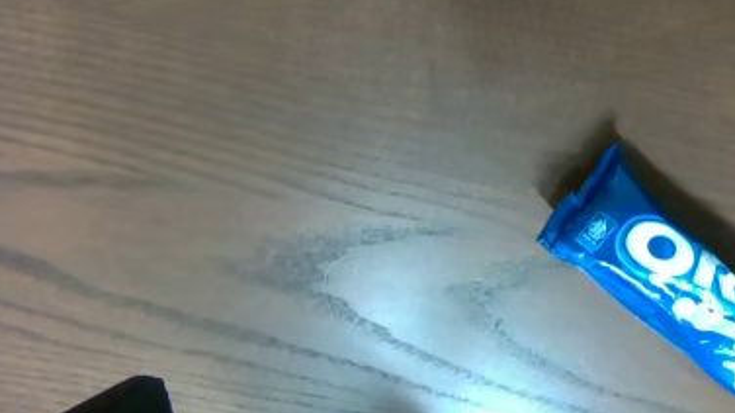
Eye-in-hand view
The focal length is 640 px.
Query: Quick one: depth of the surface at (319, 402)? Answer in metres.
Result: roughly 0.34 metres
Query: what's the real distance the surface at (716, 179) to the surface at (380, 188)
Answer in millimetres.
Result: roughly 161 millimetres
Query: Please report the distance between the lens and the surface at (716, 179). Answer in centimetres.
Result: roughly 28 centimetres
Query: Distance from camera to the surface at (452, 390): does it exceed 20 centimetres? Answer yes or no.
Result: yes
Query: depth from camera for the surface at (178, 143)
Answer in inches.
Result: roughly 13 inches
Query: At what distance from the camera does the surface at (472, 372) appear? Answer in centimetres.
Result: roughly 32 centimetres
